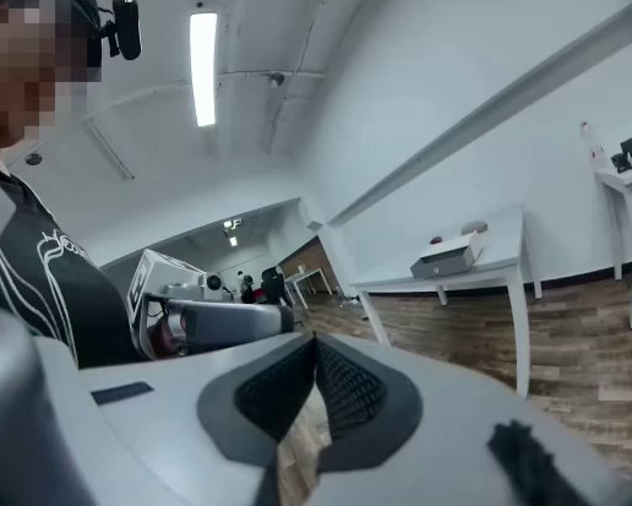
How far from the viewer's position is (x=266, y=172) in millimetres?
2916

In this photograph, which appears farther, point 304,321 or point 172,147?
point 304,321

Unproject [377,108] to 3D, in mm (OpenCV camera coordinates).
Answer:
(601, -1386, 1432)

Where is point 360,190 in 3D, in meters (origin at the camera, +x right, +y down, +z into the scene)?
(0.543, -0.752, 2.120)

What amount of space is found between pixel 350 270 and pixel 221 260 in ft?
12.83

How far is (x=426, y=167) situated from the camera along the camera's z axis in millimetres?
1458

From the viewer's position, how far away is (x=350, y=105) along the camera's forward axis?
5.441ft

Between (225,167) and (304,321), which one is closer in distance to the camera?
(225,167)

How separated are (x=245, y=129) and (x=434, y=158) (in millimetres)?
2599

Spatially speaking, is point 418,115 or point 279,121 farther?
point 279,121

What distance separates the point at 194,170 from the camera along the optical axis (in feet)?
8.10

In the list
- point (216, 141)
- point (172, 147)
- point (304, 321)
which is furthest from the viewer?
point (304, 321)

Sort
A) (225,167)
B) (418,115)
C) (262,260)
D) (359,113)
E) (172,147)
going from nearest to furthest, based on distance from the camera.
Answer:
1. (418,115)
2. (359,113)
3. (172,147)
4. (225,167)
5. (262,260)

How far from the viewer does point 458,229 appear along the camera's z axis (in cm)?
128.1

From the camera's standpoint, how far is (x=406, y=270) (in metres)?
0.96

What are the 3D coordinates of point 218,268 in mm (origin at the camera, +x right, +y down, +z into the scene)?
(-2825, 493, 5036)

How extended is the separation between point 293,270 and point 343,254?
2.83 metres

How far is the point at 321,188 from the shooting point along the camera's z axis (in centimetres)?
280.2

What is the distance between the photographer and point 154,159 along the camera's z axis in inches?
81.49

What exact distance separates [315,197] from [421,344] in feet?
8.50

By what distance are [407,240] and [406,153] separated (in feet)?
3.17

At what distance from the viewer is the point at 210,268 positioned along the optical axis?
16.315ft

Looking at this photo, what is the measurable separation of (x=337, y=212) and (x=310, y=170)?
859mm
